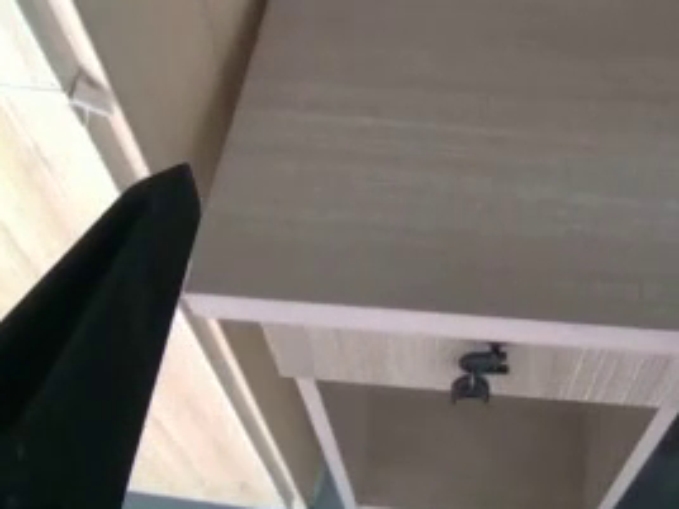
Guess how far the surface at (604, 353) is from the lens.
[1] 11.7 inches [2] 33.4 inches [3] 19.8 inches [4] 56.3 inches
3
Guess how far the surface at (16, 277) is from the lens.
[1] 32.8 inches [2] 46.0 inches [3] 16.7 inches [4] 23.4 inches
4
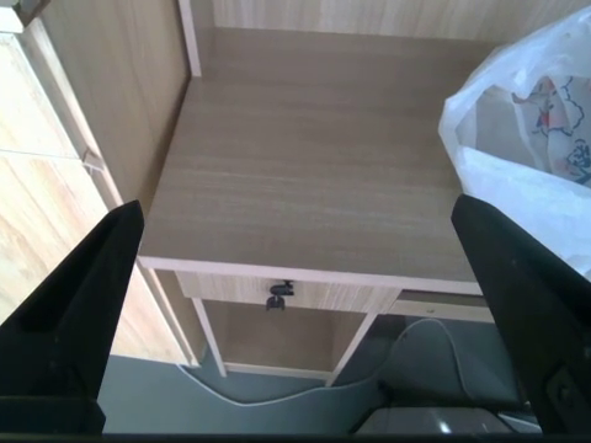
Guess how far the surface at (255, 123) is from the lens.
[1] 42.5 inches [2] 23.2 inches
2
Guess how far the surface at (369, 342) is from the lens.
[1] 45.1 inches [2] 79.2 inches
1
